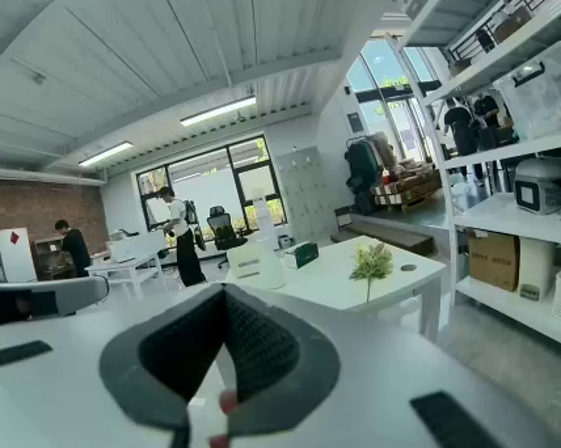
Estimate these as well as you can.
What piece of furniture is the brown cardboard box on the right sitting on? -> Shelf
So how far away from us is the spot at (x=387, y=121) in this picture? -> Somewhere near 14.7 ft.
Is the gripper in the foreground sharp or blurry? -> Somewhat blurry
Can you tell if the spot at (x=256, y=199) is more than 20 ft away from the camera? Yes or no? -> No
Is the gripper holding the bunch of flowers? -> No, it isn't
